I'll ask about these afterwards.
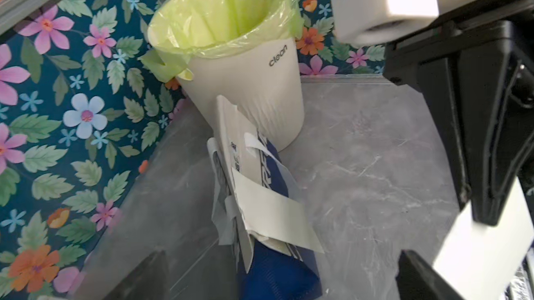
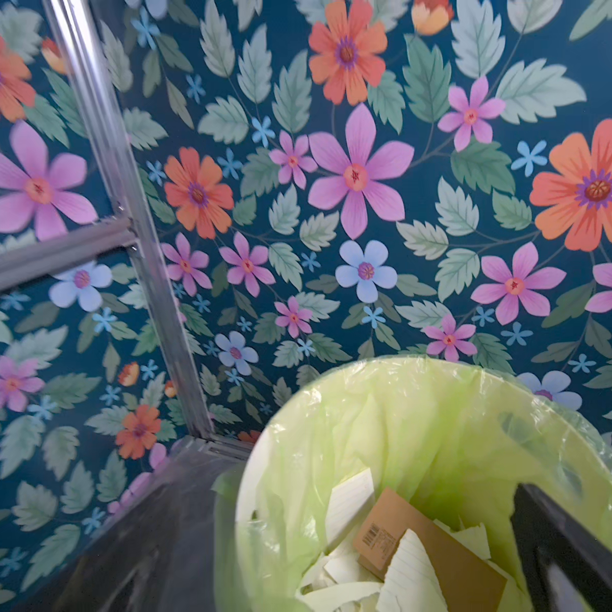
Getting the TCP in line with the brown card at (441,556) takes 8.8 cm to the right and 27.1 cm down.
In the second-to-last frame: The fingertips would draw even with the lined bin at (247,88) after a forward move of 38.0 cm.
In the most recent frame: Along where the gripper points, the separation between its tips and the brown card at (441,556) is 13.7 cm.
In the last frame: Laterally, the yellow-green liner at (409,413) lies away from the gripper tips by 5.9 cm to the right.
